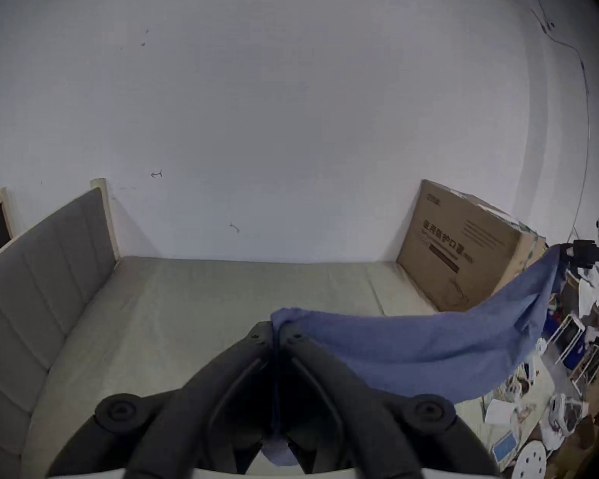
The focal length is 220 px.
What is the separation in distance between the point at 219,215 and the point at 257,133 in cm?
37.0

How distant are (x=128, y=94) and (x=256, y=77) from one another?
509 mm

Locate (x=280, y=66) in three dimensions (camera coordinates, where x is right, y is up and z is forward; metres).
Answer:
(-0.052, 0.630, 0.627)

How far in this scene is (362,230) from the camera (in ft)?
3.481

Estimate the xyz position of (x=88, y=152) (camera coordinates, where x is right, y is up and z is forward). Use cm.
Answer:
(-87.5, 36.0, 56.3)

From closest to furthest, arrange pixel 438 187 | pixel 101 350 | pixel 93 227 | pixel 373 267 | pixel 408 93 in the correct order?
pixel 101 350 < pixel 93 227 < pixel 408 93 < pixel 438 187 < pixel 373 267

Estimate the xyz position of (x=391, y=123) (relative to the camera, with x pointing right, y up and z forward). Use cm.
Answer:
(41.8, 50.0, 82.3)

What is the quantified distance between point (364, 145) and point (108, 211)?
1.154 m

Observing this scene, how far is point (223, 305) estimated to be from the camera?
71.6 centimetres

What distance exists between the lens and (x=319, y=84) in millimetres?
690

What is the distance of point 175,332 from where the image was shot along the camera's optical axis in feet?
1.847

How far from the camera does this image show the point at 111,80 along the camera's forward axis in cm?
46.0

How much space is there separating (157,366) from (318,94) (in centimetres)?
105.2

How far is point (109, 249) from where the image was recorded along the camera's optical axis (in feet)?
2.309

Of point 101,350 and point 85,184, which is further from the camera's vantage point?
point 85,184

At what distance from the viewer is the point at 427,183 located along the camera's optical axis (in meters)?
1.002

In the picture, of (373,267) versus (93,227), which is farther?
(373,267)

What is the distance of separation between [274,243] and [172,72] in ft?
2.747

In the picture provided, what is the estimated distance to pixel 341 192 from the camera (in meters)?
0.931

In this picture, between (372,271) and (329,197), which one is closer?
(329,197)

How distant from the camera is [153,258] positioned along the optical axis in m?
0.850

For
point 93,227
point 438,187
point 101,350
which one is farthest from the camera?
point 438,187

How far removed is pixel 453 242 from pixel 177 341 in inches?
44.78
